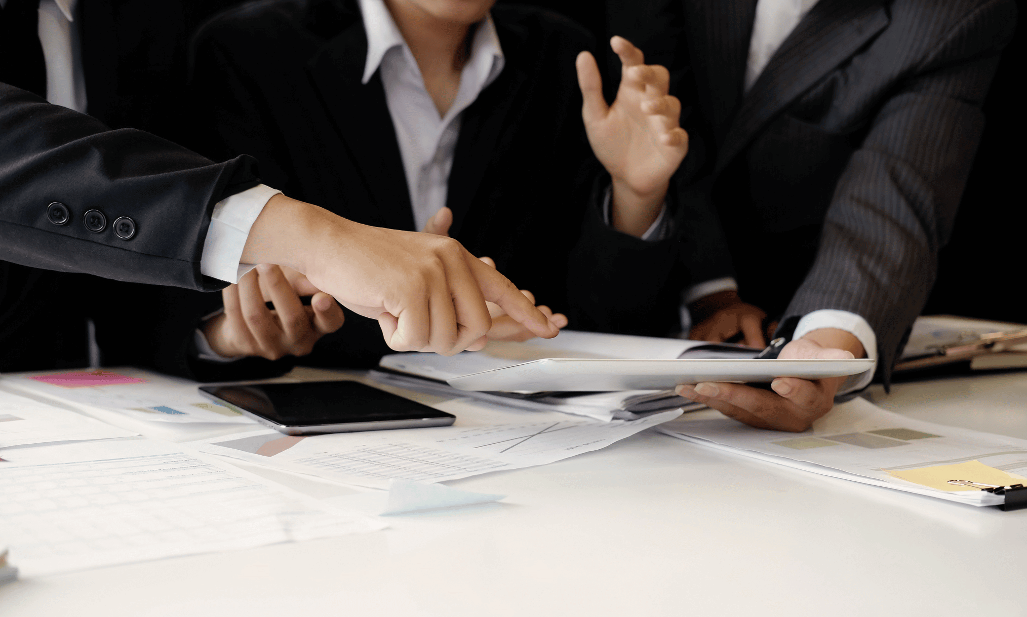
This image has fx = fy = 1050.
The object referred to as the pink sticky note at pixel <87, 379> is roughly 8.5 centimetres long.
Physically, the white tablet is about 24.2 centimetres in length.
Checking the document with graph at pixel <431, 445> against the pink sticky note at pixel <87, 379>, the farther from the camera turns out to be the pink sticky note.
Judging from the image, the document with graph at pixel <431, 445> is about 28.1 centimetres long.
